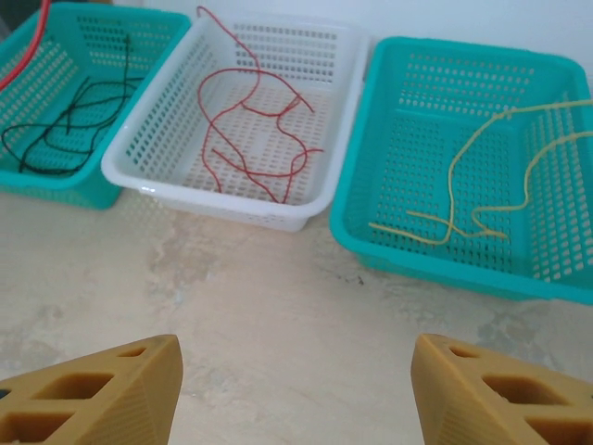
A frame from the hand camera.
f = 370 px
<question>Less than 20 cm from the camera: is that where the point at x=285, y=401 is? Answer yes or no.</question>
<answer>No</answer>
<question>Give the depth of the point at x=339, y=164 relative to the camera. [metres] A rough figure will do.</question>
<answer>0.39 m</answer>
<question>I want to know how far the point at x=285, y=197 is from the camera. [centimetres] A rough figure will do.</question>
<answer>47 cm</answer>
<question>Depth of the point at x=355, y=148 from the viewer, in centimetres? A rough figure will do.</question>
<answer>40 cm</answer>
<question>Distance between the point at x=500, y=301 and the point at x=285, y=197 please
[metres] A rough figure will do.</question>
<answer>0.28 m</answer>
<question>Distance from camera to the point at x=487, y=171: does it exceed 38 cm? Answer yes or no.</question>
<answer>Yes</answer>
